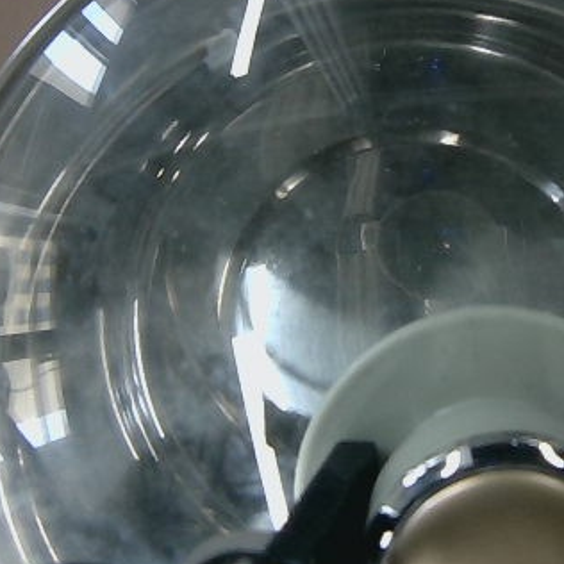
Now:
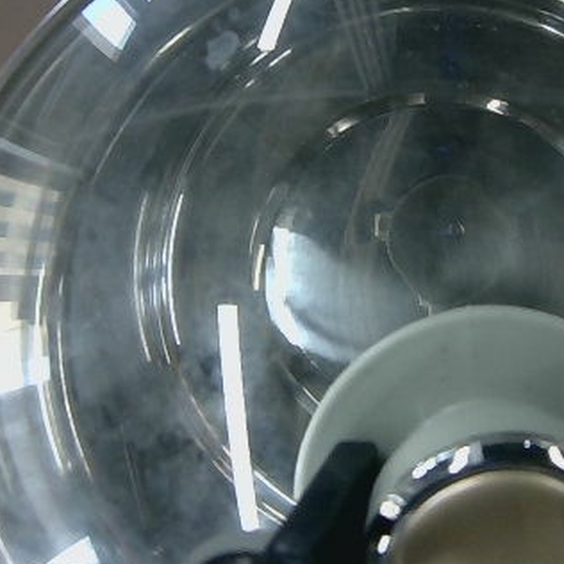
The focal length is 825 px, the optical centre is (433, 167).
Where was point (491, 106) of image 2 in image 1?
[450, 139]
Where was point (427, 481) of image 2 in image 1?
moved
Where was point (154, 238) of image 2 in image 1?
[108, 334]
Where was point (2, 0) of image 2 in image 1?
out of view
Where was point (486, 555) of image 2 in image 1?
moved
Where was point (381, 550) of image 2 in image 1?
moved
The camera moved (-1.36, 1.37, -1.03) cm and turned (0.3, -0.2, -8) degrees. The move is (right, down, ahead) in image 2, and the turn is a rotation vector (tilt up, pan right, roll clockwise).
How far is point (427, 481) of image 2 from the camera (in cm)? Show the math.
Match in image 1: it moved, so can't triangulate
Depth: about 12.3 cm
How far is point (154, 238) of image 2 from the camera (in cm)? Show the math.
Match in image 1: (108, 334)
Lens distortion: small
Corrected for the turn = (108, 334) rotated by (-0.3, 0.2, 8) degrees = (91, 292)
Parallax in x = 91 - 154 = -63 px
Pixels from centre = 91 - 433 = -342 px
Depth = (focal length * move right - pixels from centre * move ahead) / parallax = (825 * (-1.36) - (-342) * (-1.03)) / (-63) = (-1122 - 352.26) / (-63) = -1474.26 / (-63) = 23.4 cm
